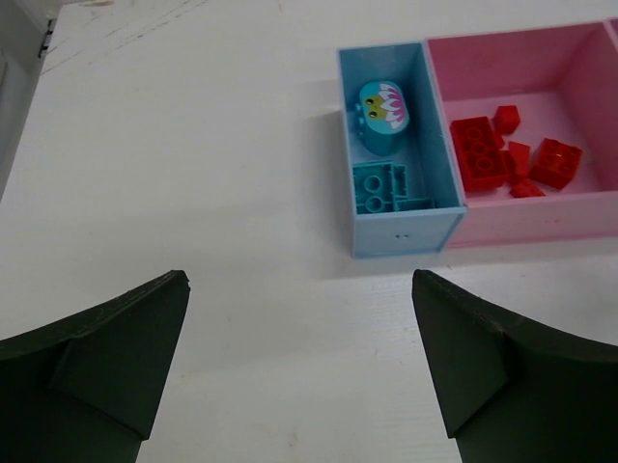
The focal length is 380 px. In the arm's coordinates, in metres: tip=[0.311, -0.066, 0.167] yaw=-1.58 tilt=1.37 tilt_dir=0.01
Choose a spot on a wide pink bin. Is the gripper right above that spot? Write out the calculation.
Wide pink bin: at (556, 72)
Going straight down, the gripper lands at: (322, 352)
Gap right in the image ~ 0.229 m
Gap up in the image ~ 0.245 m
Image right, in the arm's axes = (cos(yaw), sin(yaw)) = (cos(-1.58), sin(-1.58)) = (-0.009, -1.000)
Image up, in the arm's axes = (-sin(yaw), cos(yaw)) = (1.000, -0.009)
Move = gap right * image right + gap up * image up = 0.229 * (-0.009, -1.000) + 0.245 * (1.000, -0.009) = (0.243, -0.231) m
New position = tip + move = (0.311, -0.066) + (0.243, -0.231) = (0.554, -0.297) m
Distance to move = sqrt(0.243**2 + (-0.231)**2) = 0.335 m
Lined up (within 0.02 m)? 0.335 >= 0.02, so no
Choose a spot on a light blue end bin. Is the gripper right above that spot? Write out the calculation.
Light blue end bin: at (419, 231)
Going straight down, the gripper lands at: (322, 352)
Gap right in the image ~ 0.075 m
Gap up in the image ~ 0.075 m
Image right, in the arm's axes = (cos(yaw), sin(yaw)) = (cos(-1.58), sin(-1.58)) = (-0.009, -1.000)
Image up, in the arm's axes = (-sin(yaw), cos(yaw)) = (1.000, -0.009)
Move = gap right * image right + gap up * image up = 0.075 * (-0.009, -1.000) + 0.075 * (1.000, -0.009) = (0.074, -0.076) m
New position = tip + move = (0.311, -0.066) + (0.074, -0.076) = (0.385, -0.142) m
Distance to move = sqrt(0.074**2 + (-0.076)**2) = 0.106 m
Lined up (within 0.02 m)? 0.106 >= 0.02, so no
